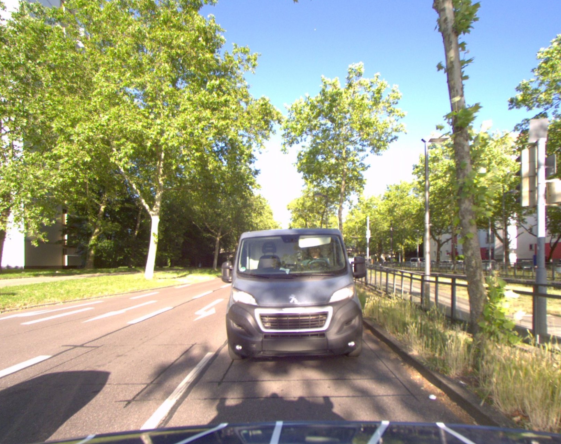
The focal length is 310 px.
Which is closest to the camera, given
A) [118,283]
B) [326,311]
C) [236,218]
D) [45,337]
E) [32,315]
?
[326,311]

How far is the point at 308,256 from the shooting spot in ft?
18.3

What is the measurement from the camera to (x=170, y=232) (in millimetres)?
45417

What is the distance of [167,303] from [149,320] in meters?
3.85

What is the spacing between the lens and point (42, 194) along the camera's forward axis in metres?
16.1

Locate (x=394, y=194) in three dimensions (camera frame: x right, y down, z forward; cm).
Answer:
(1444, -344, 4127)

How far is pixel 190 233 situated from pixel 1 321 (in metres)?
45.2

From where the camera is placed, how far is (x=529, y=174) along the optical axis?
5.91 m

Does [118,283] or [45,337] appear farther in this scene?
[118,283]

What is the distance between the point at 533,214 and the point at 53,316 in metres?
13.6

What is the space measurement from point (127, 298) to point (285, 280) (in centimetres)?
1304

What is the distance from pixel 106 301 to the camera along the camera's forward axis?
13.9 meters

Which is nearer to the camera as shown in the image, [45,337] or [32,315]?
[45,337]

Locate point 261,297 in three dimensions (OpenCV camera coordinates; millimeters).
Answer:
(-285, 1063, 4295)

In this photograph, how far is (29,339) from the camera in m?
7.15

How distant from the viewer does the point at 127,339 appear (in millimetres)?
6976

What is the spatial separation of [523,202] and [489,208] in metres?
2.32

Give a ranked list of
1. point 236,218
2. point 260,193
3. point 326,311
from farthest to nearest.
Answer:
1. point 236,218
2. point 260,193
3. point 326,311

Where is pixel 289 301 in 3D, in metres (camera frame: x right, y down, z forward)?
(0.11, 1.09, 4.21)

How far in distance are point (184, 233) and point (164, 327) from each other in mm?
47896

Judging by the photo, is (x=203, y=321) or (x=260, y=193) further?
(x=260, y=193)

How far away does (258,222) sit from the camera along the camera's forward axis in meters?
49.8

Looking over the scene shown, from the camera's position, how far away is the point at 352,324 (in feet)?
13.6
